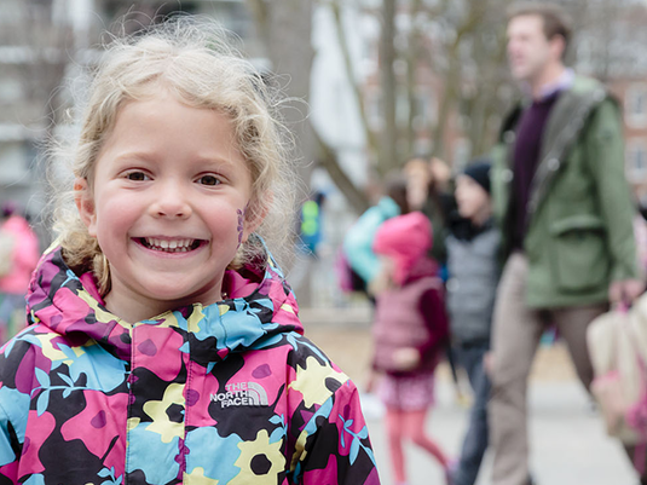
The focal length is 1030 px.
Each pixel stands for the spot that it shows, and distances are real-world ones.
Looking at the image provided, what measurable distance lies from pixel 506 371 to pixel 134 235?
11.0 ft

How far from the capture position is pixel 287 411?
1.89 m

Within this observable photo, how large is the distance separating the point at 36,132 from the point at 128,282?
88cm

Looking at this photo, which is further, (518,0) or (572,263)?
(518,0)

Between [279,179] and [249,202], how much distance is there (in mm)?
151

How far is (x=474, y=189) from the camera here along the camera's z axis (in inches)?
237

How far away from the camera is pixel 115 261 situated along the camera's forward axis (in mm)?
1933

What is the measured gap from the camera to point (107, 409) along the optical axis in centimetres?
181

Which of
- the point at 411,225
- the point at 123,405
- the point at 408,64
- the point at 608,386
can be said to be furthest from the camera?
the point at 408,64

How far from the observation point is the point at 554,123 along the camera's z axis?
490 cm

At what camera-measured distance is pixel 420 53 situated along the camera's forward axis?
2166 centimetres

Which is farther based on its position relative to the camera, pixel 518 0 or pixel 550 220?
pixel 518 0

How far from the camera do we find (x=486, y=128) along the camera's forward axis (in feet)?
77.9

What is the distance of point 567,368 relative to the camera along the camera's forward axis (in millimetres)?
12169

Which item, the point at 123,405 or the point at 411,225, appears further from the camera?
the point at 411,225

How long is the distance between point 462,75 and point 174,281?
21.5 m

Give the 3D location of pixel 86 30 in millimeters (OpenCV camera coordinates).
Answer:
(-5019, -4481, 21827)

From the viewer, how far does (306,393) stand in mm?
1889

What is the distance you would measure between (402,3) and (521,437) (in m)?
18.3

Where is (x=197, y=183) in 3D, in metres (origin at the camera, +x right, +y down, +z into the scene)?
(-0.24, -0.11, 1.92)

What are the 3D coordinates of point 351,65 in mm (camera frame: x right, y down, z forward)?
(581, -3687, 21522)

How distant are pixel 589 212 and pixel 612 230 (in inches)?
7.8

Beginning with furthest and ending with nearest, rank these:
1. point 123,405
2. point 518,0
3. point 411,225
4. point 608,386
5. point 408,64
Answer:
1. point 408,64
2. point 518,0
3. point 411,225
4. point 608,386
5. point 123,405
